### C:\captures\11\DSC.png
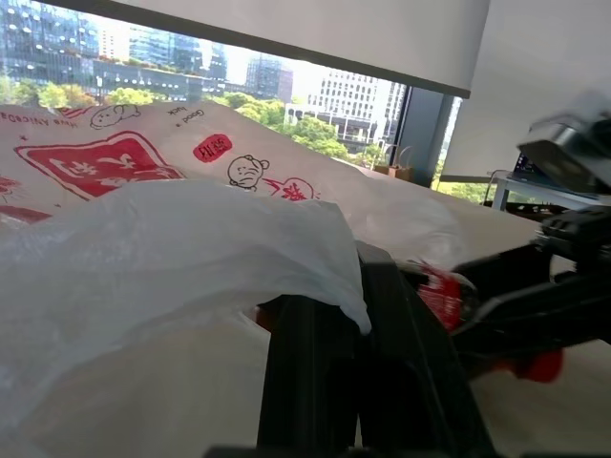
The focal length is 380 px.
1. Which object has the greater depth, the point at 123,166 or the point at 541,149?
The point at 123,166
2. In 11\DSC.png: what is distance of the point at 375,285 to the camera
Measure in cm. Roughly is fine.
7 cm
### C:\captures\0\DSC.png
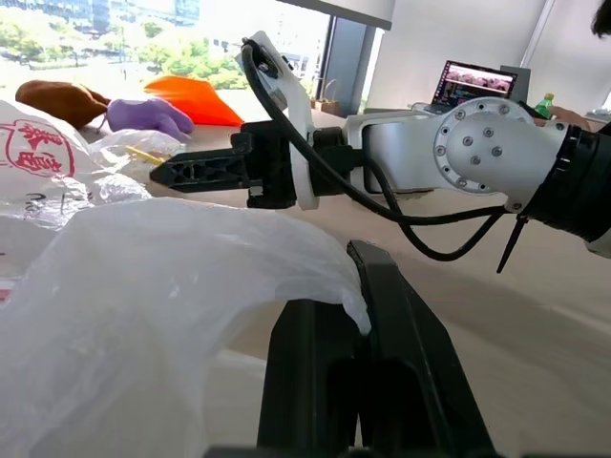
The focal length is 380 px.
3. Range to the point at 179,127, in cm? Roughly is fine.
48 cm
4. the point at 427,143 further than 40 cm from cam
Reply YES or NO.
NO
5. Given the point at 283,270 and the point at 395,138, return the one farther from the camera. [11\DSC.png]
The point at 395,138
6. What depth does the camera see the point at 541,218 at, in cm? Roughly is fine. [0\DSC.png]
23 cm
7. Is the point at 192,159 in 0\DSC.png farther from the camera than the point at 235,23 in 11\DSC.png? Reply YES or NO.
NO
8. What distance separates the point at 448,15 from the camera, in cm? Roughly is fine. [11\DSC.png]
91 cm
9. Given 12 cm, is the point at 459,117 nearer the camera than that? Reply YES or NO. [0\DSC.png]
NO
